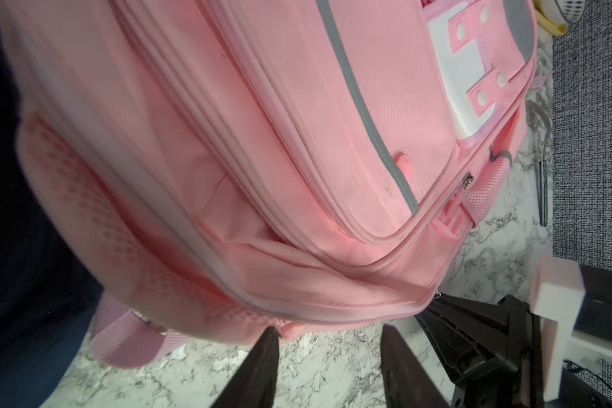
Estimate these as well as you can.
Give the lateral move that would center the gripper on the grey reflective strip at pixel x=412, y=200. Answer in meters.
Best guess: 0.065 m right.
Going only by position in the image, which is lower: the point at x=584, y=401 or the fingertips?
In the image, the point at x=584, y=401 appears lower than the fingertips.
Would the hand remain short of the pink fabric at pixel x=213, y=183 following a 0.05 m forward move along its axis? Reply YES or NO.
NO.
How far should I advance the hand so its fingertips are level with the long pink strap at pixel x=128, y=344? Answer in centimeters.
Around 2.4 cm to go.
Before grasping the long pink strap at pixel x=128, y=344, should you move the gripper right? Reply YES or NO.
NO.
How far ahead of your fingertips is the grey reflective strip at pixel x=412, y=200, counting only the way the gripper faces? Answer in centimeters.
9.4 cm.
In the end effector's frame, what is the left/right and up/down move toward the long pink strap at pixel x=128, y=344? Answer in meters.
You'd move 0.108 m left and 0.042 m down.
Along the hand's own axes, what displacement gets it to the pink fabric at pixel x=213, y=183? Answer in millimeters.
Go 47 mm left, 44 mm up and 35 mm forward.
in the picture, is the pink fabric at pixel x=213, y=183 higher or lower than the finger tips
The pink fabric at pixel x=213, y=183 is higher in the picture.
